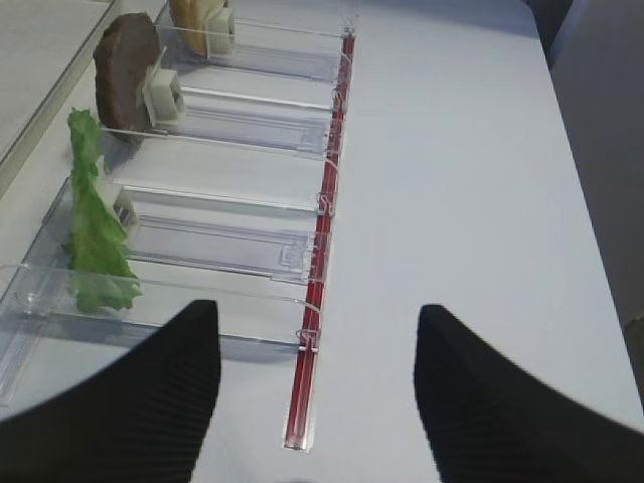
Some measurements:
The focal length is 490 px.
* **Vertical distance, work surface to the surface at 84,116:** 4 in
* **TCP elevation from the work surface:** 7 in
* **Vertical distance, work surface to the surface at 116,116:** 2 in
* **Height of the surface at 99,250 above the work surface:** 2 in
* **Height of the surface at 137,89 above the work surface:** 2 in
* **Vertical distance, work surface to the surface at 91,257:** 2 in
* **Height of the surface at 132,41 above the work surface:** 3 in
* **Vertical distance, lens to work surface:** 11 in
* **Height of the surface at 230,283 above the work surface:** 0 in
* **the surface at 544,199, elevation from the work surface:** 0 in
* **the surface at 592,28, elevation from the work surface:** 1 in
